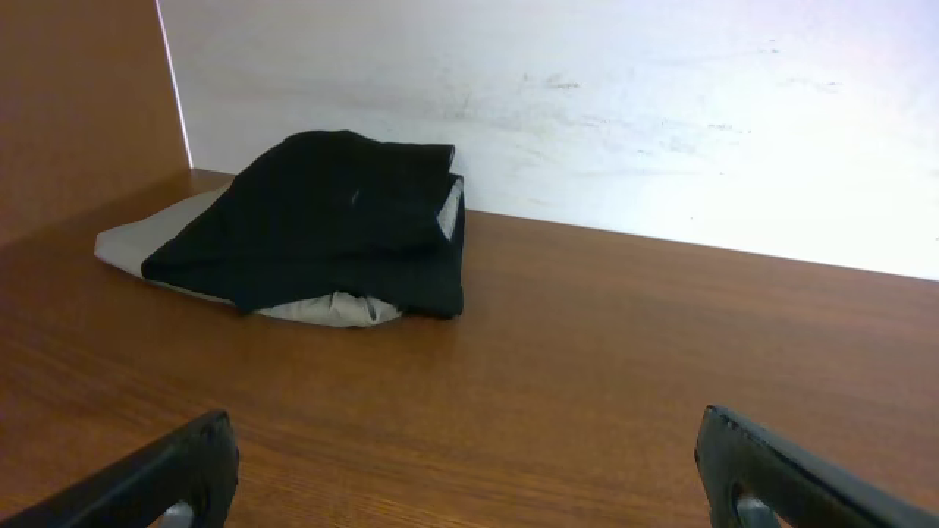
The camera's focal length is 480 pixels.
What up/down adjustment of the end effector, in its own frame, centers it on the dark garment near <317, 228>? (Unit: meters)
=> Move the gripper 0.095 meters down.
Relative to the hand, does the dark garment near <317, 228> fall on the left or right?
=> That's left.
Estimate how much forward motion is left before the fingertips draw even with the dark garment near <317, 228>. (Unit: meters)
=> 0.350 meters forward.
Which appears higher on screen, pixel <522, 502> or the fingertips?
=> In the picture, the fingertips appear higher than pixel <522, 502>.
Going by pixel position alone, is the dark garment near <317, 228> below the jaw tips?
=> No.
